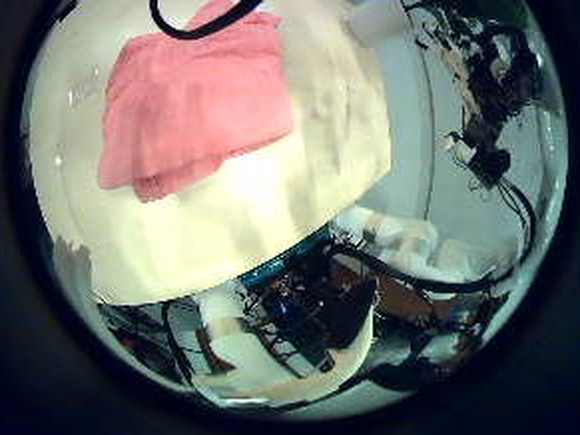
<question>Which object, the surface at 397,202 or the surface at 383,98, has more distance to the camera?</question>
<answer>The farther one is the surface at 397,202.</answer>
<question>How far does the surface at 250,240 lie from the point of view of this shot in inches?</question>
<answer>12.9 inches, roughly.</answer>
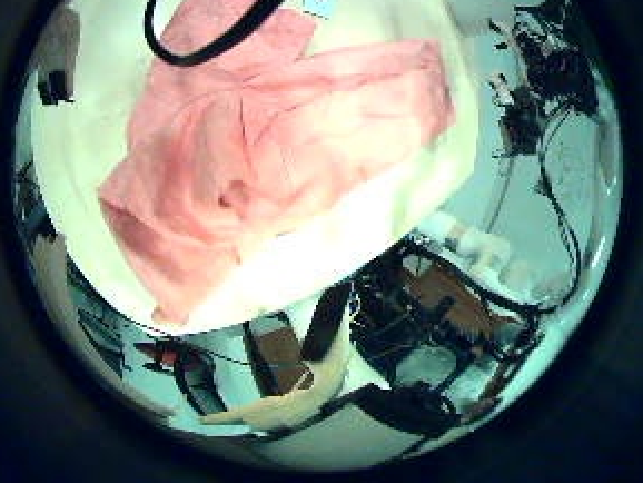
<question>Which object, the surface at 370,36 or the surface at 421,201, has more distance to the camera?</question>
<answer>The farther one is the surface at 421,201.</answer>
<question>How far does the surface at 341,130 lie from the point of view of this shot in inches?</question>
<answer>6.7 inches, roughly.</answer>
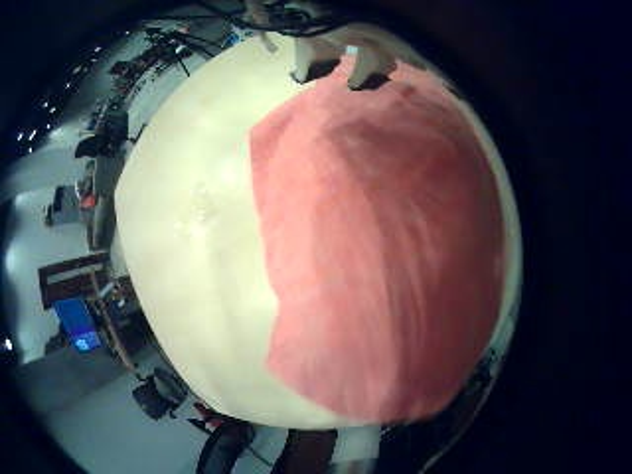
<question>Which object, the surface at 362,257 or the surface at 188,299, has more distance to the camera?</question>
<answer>The farther one is the surface at 188,299.</answer>
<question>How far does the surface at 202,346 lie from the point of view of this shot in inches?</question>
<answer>9.2 inches, roughly.</answer>
